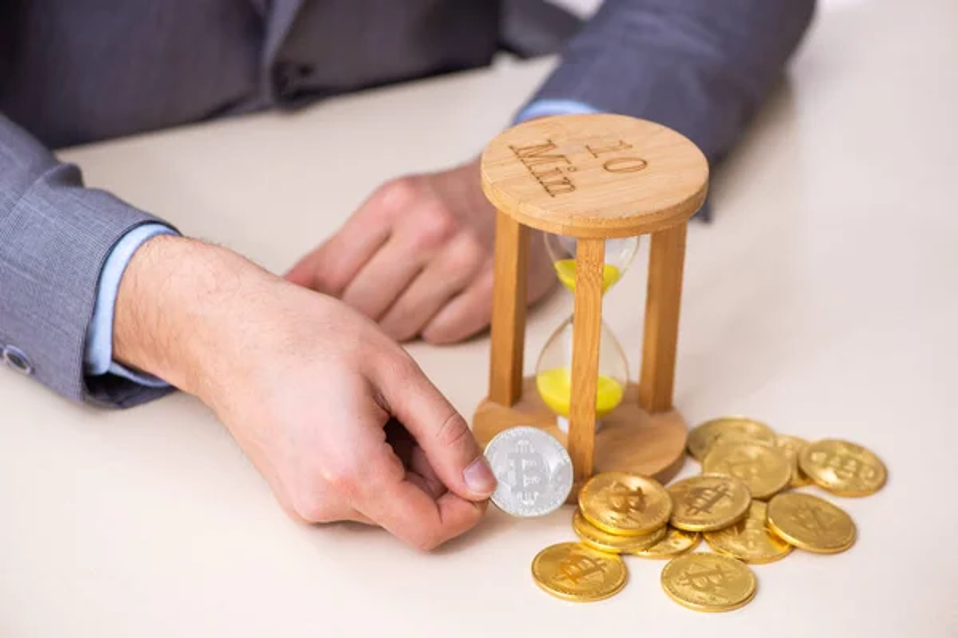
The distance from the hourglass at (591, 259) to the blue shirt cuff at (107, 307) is 23.6 cm.
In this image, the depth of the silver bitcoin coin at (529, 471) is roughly 84.8 cm.
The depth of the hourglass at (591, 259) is 81.4 cm.
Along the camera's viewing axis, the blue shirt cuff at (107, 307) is 90.5 cm out.
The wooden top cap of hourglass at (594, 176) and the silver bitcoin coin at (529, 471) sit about 13.0 cm from each other.
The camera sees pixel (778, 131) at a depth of 119.5 cm.
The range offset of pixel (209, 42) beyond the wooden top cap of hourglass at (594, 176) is 35.0 cm.
